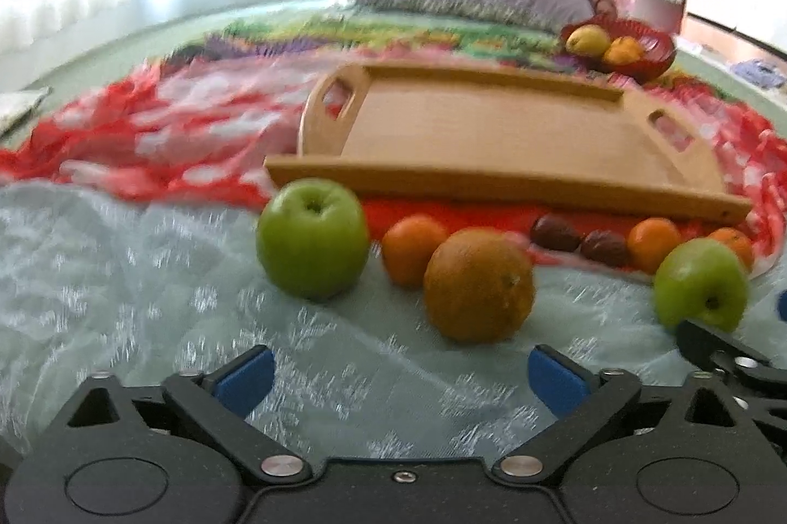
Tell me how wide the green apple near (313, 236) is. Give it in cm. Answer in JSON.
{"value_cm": 5.4}
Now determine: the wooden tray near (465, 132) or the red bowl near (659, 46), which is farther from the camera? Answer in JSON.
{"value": "red bowl"}
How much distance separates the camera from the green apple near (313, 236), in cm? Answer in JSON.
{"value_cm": 17.9}
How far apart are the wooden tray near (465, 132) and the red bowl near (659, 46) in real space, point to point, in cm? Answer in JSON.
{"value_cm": 52.8}
